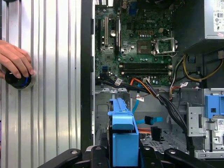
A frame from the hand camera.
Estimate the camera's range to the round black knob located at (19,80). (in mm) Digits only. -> 386
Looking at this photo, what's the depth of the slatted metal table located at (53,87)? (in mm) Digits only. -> 440
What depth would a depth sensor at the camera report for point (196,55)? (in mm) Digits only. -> 435
